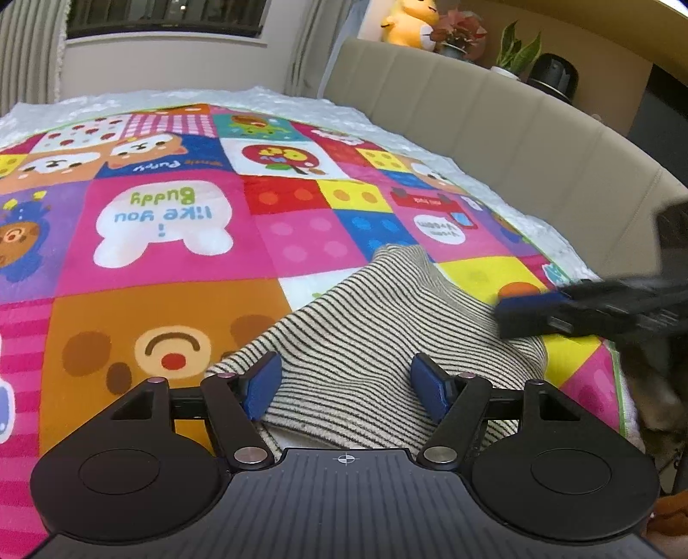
> Let me know the depth of the beige padded backrest at (494,128).
731 millimeters
> Guess how far the plush toy at (404,21) is from the lens.
968 millimeters
> Tell me the distance from the viewpoint to the colourful patchwork mat at (171,267).
228 millimeters
> please estimate depth for pixel (258,34)
1496 millimeters
> Depth of pixel (296,11) from the viewer?
1455 millimeters
